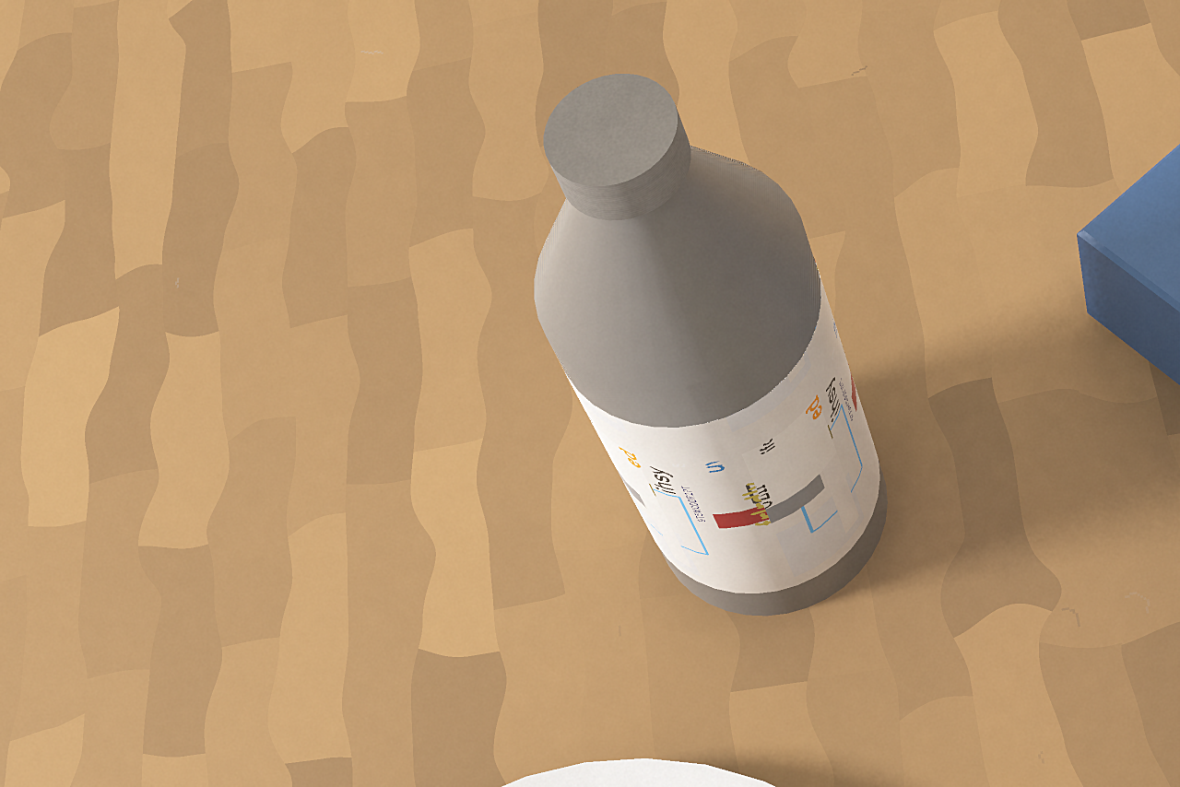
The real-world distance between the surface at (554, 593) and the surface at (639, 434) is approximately 5 inches.
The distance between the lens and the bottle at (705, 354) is 20 inches.
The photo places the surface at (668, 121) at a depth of 19 inches.
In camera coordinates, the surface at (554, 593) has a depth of 25 inches.
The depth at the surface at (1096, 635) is 23 inches.
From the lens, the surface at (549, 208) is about 28 inches away.
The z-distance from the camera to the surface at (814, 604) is 24 inches.
